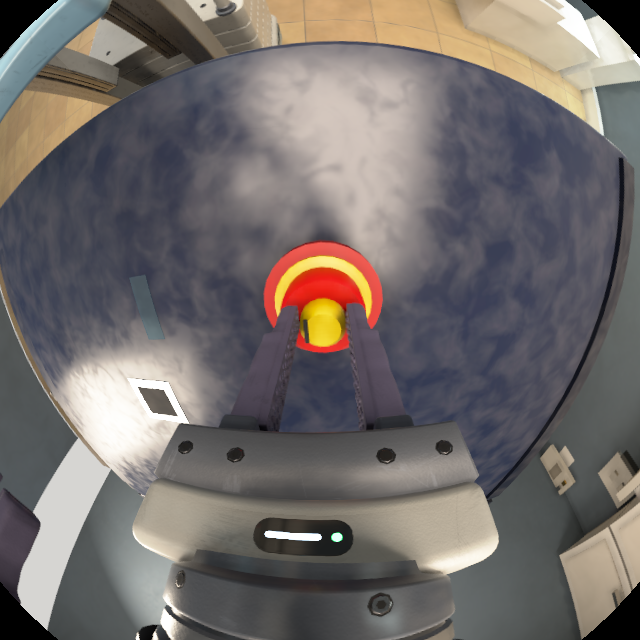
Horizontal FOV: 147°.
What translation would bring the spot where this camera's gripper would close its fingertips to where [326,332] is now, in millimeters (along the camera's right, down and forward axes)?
(3, 11, -4)

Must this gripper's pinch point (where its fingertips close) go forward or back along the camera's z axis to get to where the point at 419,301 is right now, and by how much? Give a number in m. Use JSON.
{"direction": "forward", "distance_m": 0.049}

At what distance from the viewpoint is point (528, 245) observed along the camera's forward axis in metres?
0.185

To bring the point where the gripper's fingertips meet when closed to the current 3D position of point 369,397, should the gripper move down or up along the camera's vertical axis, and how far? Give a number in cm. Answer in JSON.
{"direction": "down", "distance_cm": 3.1}

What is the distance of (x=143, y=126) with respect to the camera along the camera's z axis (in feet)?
0.458

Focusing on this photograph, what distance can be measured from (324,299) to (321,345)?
0.031 m

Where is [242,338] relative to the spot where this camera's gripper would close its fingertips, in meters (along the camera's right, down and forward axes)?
(-0.078, 0.021, 0.069)

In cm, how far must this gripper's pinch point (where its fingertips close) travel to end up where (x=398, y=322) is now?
9.4

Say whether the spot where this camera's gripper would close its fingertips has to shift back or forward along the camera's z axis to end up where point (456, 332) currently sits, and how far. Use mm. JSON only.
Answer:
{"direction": "forward", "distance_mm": 63}

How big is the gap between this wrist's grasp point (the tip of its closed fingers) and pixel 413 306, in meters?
0.100

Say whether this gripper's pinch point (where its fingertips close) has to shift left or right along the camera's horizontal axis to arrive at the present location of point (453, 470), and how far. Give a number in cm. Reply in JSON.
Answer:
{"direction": "right", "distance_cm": 2.9}

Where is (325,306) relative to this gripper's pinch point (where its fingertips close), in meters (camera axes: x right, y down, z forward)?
(0.002, -0.006, -0.008)

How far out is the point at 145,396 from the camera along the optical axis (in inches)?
11.15

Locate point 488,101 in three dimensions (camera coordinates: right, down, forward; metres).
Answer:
(0.153, -0.199, 0.125)

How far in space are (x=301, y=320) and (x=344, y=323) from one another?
29 mm

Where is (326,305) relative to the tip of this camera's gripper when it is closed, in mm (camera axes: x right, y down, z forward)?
(2, -6, -7)

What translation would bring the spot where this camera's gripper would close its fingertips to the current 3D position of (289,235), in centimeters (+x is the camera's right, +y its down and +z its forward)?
(-2.6, -6.6, 2.5)

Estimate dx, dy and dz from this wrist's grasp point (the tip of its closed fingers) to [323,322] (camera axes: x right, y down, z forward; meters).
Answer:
(0.001, 0.004, -0.007)

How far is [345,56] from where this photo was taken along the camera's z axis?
0.120 metres

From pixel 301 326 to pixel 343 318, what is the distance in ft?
0.093
